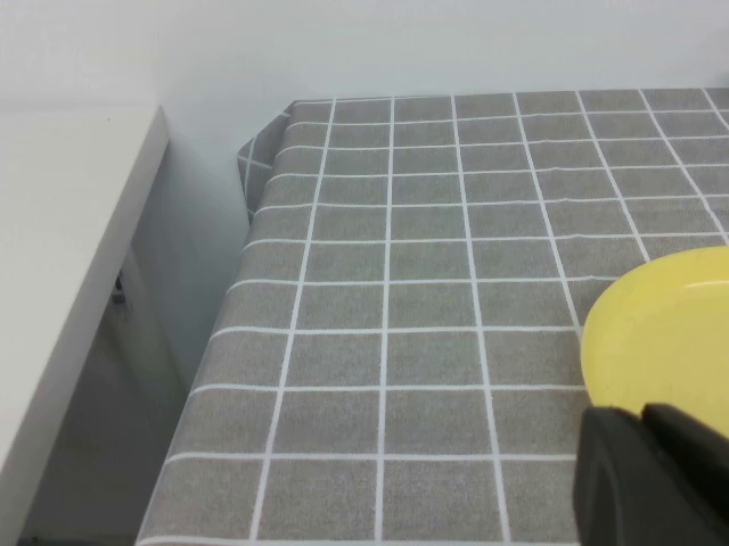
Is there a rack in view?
nope

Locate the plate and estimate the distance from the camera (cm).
671,325, 34.8 centimetres

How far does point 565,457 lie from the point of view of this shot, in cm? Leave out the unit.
29.2

